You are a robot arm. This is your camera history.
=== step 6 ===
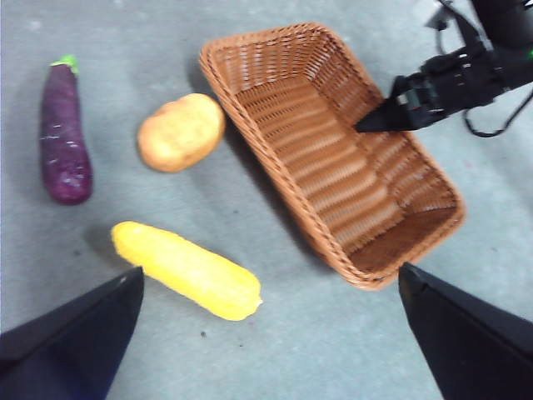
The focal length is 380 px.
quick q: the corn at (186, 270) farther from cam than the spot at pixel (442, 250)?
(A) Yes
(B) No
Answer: B
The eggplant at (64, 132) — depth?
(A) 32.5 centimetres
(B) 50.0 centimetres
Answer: A
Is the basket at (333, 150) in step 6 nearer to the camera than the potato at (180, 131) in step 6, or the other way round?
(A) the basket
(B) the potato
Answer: B
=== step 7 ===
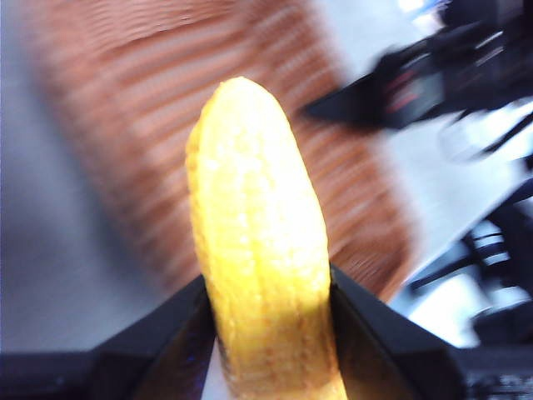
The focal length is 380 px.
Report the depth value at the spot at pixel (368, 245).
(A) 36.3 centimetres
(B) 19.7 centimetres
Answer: A
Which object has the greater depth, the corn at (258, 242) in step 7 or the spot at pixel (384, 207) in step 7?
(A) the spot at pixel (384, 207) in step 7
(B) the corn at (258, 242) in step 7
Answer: A
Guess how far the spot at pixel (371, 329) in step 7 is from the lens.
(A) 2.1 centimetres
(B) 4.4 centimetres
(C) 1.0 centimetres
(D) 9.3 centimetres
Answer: D
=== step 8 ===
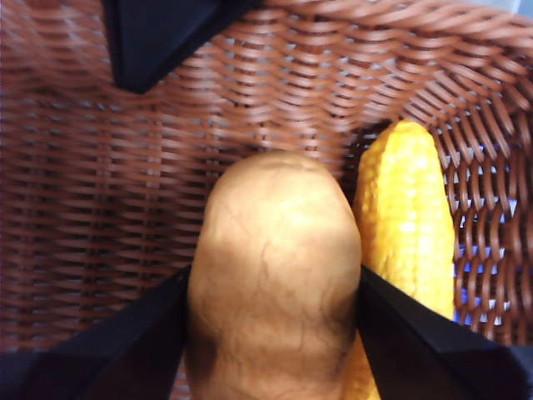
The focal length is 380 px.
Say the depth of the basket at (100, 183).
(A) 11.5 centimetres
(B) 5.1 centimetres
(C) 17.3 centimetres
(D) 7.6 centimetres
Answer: C
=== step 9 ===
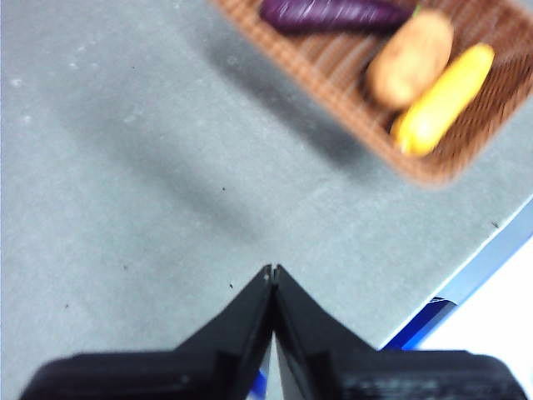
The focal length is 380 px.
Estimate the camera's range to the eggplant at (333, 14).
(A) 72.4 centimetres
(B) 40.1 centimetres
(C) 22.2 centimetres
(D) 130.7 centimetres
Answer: B
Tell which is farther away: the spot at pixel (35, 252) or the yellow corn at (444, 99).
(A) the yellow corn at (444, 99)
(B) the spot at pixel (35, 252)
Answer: B
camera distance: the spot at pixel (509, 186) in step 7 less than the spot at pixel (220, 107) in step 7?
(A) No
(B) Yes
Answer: A
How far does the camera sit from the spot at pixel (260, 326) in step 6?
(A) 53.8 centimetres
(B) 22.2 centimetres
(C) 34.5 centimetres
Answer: C
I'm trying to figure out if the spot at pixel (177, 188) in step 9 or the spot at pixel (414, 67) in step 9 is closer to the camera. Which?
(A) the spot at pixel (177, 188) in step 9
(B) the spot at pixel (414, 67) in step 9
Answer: B
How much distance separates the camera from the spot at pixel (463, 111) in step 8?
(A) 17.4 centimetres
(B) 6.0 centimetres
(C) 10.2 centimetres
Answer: A
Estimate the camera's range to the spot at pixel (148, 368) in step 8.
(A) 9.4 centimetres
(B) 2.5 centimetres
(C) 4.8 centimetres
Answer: A
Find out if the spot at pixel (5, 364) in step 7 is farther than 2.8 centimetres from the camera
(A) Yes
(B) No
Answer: A
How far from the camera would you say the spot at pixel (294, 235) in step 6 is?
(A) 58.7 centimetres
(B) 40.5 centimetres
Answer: B
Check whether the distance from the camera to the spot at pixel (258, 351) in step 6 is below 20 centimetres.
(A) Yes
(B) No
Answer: B
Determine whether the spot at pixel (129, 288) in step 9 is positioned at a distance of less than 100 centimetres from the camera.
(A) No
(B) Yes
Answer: B
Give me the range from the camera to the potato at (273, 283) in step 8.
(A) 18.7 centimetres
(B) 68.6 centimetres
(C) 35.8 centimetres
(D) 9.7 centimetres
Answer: D
